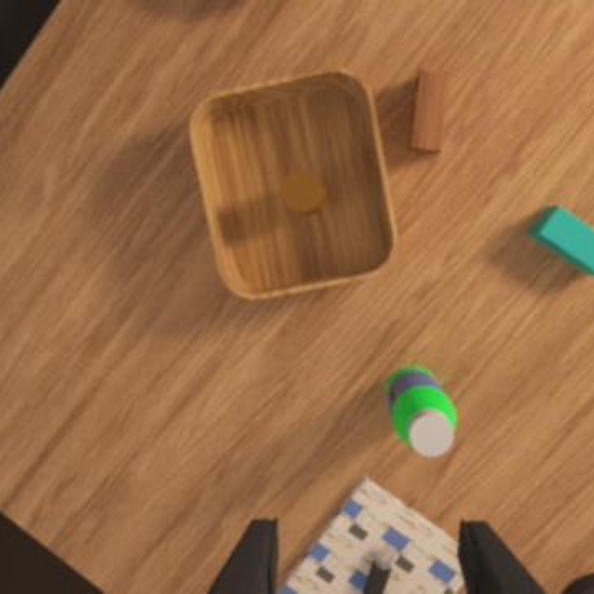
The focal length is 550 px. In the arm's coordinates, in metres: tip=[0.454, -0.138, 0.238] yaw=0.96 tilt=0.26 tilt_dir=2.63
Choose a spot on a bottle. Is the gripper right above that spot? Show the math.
Bottle: at (421, 411)
Spot straight below the gripper: (350, 328)
Offset right in the picture ≈ 0.048 m
Offset up in the picture ≈ -0.043 m
Picture right, in the arm's axes = (cos(yaw), sin(yaw)) = (cos(0.96), sin(0.96)) = (0.574, 0.819)
Picture up, in the arm's axes = (-sin(yaw), cos(yaw)) = (-0.819, 0.574)
Move = offset right × picture right + offset up × picture up = 0.048 × (0.574, 0.819) + (-0.043) × (-0.819, 0.574) = (0.063, 0.015) m
Target = tip + move = (0.454, -0.138) + (0.063, 0.015) = (0.517, -0.123) m
Distance to move = √(0.063² + 0.015²) = 0.065 m
Lined up (within 0.02 m)? 0.065 ≥ 0.02, so no
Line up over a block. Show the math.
Block: at (428, 113)
Spot straight below the gripper: (350, 328)
Offset right in the picture ≈ 0.061 m
Offset up in the picture ≈ 0.177 m
Picture right, in the arm's axes = (cos(yaw), sin(yaw)) = (cos(0.96), sin(0.96)) = (0.574, 0.819)
Picture up, in the arm's axes = (-sin(yaw), cos(yaw)) = (-0.819, 0.574)
Move = offset right × picture right + offset up × picture up = 0.061 × (0.574, 0.819) + 0.177 × (-0.819, 0.574) = (-0.110, 0.152) m
Target = tip + move = (0.454, -0.138) + (-0.110, 0.152) = (0.344, 0.014) m
Distance to move = √((-0.110)² + 0.152²) = 0.188 m
Already lined up (within 0.02 m)? 0.188 ≥ 0.02, so no
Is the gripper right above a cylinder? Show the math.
Cylinder: at (302, 192)
Spot straight below the gripper: (350, 328)
Offset right in the picture ≈ -0.036 m
Offset up in the picture ≈ 0.113 m
Picture right, in the arm's axes = (cos(yaw), sin(yaw)) = (cos(0.96), sin(0.96)) = (0.574, 0.819)
Picture up, in the arm's axes = (-sin(yaw), cos(yaw)) = (-0.819, 0.574)
Move = offset right × picture right + offset up × picture up = -0.036 × (0.574, 0.819) + 0.113 × (-0.819, 0.574) = (-0.113, 0.035) m
Target = tip + move = (0.454, -0.138) + (-0.113, 0.035) = (0.341, -0.103) m
Distance to move = √((-0.113)² + 0.035²) = 0.118 m
Lined up (within 0.02 m)? 0.118 ≥ 0.02, so no
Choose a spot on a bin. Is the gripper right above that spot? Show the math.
Bin: at (256, 165)
Spot straight below the gripper: (350, 328)
Offset right in the picture ≈ -0.080 m
Offset up in the picture ≈ 0.140 m
Picture right, in the arm's axes = (cos(yaw), sin(yaw)) = (cos(0.96), sin(0.96)) = (0.574, 0.819)
Picture up, in the arm's axes = (-sin(yaw), cos(yaw)) = (-0.819, 0.574)
Move = offset right × picture right + offset up × picture up = -0.080 × (0.574, 0.819) + 0.140 × (-0.819, 0.574) = (-0.161, 0.015) m
Target = tip + move = (0.454, -0.138) + (-0.161, 0.015) = (0.293, -0.123) m
Distance to move = √((-0.161)² + 0.015²) = 0.162 m
Lined up (within 0.02 m)? 0.162 ≥ 0.02, so no
